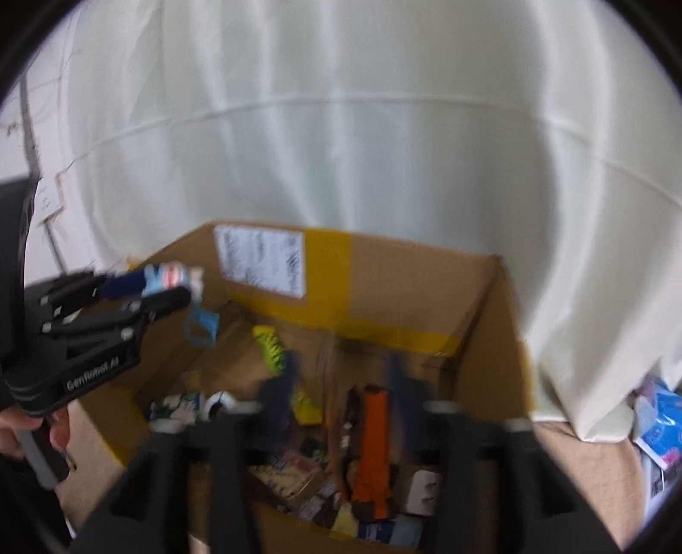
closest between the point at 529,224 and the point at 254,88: point at 529,224
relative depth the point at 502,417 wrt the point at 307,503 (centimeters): -2.8
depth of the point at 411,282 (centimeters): 24.9
